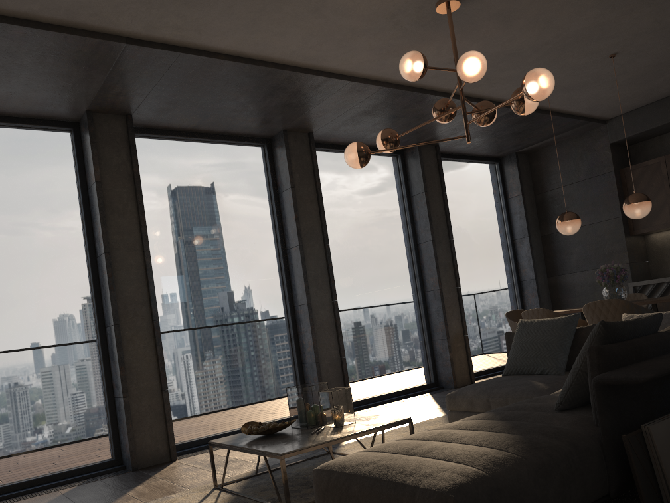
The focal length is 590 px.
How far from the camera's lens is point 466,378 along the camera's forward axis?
23.2ft

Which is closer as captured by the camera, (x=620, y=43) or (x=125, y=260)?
(x=125, y=260)

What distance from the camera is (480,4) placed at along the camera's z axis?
4368 mm

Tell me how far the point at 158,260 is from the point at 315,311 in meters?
1.62

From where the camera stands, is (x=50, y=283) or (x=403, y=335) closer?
(x=50, y=283)

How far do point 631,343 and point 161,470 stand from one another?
3.56 m

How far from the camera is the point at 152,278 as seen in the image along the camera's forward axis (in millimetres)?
5041

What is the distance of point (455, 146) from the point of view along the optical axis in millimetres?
7682

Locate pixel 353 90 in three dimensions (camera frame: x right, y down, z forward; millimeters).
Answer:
(168, -1437, 5427)

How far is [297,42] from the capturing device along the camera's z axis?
452 cm

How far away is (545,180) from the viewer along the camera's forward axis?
8.40 metres

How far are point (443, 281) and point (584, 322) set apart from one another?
7.01 feet

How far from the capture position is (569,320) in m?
4.16

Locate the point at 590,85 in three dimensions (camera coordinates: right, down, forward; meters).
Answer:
(2.68, -1.73, 6.33)

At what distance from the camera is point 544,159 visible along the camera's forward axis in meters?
8.42

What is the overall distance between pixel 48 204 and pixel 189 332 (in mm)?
1614

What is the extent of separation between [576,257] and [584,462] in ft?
20.6

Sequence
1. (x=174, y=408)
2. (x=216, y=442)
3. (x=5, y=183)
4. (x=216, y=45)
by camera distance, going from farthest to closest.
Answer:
(x=174, y=408) > (x=5, y=183) > (x=216, y=45) > (x=216, y=442)

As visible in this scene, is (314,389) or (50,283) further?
(50,283)

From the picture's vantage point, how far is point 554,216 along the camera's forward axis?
326 inches

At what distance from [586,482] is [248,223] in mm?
4415

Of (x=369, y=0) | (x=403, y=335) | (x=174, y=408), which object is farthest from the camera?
(x=403, y=335)

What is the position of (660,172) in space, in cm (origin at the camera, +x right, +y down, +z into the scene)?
(398, -96, 729)
